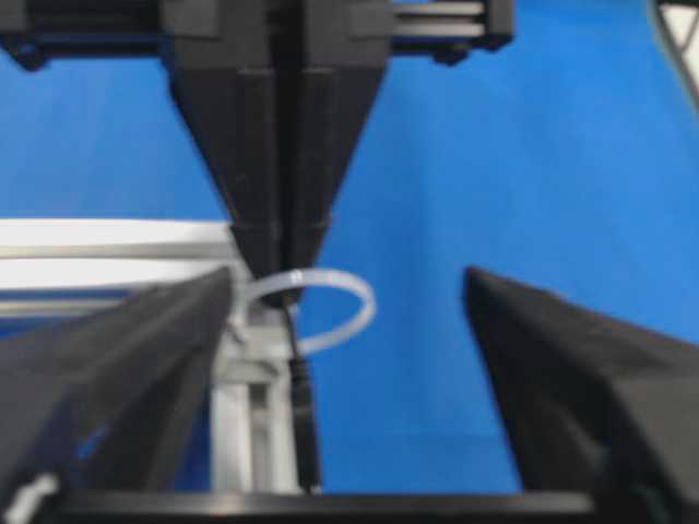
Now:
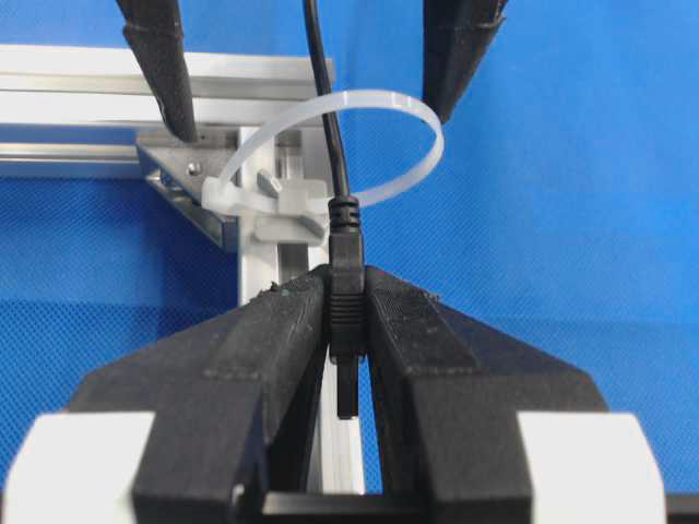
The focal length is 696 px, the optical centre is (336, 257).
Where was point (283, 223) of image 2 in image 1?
[251, 366]
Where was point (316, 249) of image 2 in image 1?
[277, 387]
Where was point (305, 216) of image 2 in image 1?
[268, 361]
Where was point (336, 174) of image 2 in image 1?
[289, 334]
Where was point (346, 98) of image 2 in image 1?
[296, 277]
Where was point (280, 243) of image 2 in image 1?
[248, 383]
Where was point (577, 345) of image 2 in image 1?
[502, 458]
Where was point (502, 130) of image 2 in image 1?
[439, 270]
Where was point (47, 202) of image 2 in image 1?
hidden
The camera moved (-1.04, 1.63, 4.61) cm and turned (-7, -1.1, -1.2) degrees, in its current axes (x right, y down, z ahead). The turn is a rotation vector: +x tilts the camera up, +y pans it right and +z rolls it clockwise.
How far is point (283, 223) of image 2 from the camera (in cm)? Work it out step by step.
In image 1: (251, 366)
Lens distortion: small
Without the rotation = (251, 366) rotated by (7, 1.1, 1.2) degrees = (264, 278)
Parallax in y = 278 - 223 = 55 px
Pixels from centre = 278 - 257 = 21 px
Depth = (focal length × move down - pixels from centre × move ahead) / parallax = (696 × 1.63 - 21 × 4.61) / 55 = (1134.48 - 96.81) / 55 = 1037.67 / 55 = 18.9 cm
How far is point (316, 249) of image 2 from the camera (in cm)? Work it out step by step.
In image 1: (277, 387)
Lens distortion: small
Without the rotation = (277, 387) rotated by (7, 1.1, 1.2) degrees = (289, 299)
Parallax in y = 299 - 249 = 50 px
Pixels from centre = 299 - 257 = 42 px
Depth = (focal length × move down - pixels from centre × move ahead) / parallax = (696 × 1.63 - 42 × 4.61) / 50 = (1134.48 - 193.62) / 50 = 940.86 / 50 = 18.8 cm
